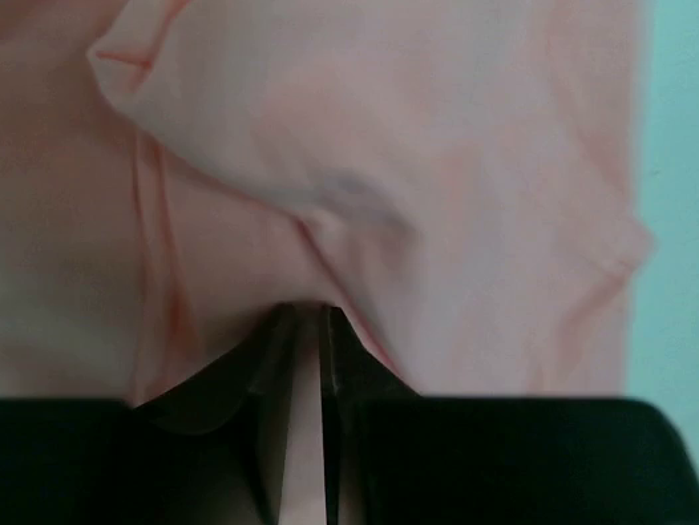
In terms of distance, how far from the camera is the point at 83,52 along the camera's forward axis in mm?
112

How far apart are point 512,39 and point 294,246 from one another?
8.8 cm

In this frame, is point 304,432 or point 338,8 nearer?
point 338,8

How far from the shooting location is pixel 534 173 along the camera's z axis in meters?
0.175

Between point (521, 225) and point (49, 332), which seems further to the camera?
point (521, 225)

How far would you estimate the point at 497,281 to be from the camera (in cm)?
18.1

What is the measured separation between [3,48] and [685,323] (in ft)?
1.027

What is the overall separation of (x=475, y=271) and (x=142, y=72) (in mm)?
116

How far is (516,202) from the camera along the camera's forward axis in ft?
0.574

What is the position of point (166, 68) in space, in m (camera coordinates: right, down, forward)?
(-0.042, -0.045, 0.118)

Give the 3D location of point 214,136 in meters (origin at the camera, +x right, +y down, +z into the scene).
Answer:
(-0.033, -0.031, 0.125)

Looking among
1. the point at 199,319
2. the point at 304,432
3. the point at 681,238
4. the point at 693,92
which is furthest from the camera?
the point at 681,238

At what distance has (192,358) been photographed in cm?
14.0

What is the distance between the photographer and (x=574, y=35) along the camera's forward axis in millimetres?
165

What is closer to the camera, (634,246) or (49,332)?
(49,332)

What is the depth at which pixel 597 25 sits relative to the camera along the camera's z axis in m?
0.169

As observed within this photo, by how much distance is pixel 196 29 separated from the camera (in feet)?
0.391

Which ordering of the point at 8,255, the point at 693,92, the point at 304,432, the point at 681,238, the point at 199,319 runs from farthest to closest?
the point at 681,238
the point at 693,92
the point at 304,432
the point at 199,319
the point at 8,255

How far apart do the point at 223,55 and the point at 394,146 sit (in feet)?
0.169

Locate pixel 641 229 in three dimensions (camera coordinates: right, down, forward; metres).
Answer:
(0.121, -0.014, 0.221)

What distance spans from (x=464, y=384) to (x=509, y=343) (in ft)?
0.074

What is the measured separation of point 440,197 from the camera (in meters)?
0.159

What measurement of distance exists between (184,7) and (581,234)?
0.155 metres
